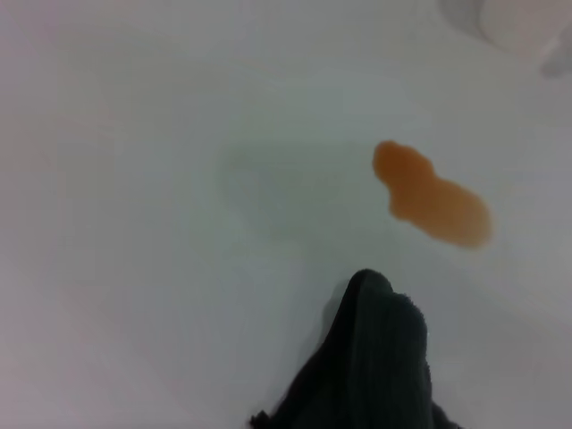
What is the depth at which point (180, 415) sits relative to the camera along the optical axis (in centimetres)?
21.4

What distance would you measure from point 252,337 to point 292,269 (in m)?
0.04

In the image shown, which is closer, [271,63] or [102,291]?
[102,291]

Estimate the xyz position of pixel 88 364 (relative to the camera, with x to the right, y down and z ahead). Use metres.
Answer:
(-0.076, 0.059, 0.219)

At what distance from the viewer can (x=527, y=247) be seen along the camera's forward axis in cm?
28.8

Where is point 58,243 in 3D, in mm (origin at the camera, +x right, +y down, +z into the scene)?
(-99, 12, 244)

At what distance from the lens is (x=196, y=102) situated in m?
0.30

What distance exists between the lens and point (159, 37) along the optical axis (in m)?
0.33

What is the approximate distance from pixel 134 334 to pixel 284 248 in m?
0.08

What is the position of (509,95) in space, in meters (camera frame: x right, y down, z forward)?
(0.147, -0.078, 0.351)

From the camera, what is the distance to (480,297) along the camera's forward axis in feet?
0.87

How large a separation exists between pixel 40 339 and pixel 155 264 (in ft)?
0.18

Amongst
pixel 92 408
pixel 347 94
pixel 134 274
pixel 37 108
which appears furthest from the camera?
pixel 347 94

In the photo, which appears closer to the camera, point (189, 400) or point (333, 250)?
point (189, 400)

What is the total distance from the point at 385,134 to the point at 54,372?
8.23 inches

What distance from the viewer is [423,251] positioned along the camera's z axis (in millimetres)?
275

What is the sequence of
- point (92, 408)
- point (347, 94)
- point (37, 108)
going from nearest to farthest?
point (92, 408) → point (37, 108) → point (347, 94)

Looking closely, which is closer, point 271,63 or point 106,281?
point 106,281

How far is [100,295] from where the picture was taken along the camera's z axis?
0.23m

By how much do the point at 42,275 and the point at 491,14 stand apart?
1.121ft

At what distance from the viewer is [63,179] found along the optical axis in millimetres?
262

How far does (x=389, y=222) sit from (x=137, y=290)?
5.10 inches

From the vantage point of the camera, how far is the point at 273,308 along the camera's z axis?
0.803 ft
